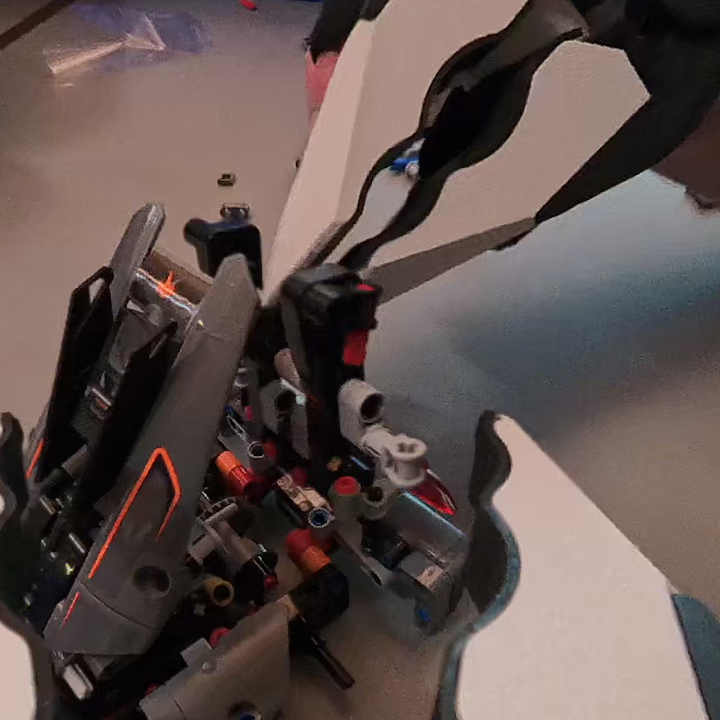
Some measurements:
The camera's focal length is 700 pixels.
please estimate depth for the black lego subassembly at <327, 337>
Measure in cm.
Approximately 15.2 centimetres.

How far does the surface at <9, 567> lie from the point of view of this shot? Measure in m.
It's 0.090 metres away.

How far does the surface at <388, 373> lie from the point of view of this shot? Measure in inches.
Roughly 11.9 inches.

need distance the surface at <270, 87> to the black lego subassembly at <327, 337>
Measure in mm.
Estimated: 363 millimetres.

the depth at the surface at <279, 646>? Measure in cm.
That's 17.2 centimetres.

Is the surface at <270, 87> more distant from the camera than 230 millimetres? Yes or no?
yes

